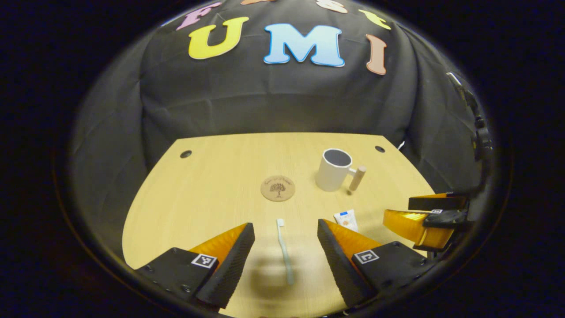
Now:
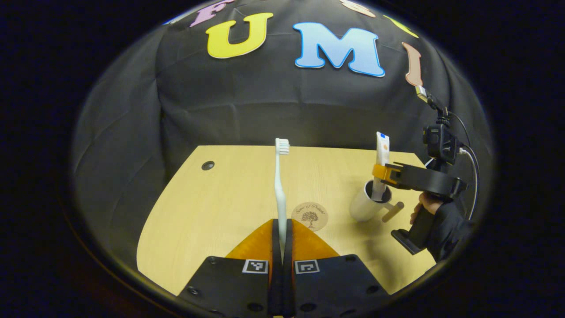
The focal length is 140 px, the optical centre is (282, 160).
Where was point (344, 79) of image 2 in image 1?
[307, 71]
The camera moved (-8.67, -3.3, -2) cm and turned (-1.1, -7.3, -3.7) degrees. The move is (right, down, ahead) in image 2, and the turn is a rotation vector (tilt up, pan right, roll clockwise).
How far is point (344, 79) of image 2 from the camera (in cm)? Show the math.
In image 1: (307, 71)
Lens distortion: too large to triangulate
Depth: about 48.9 cm
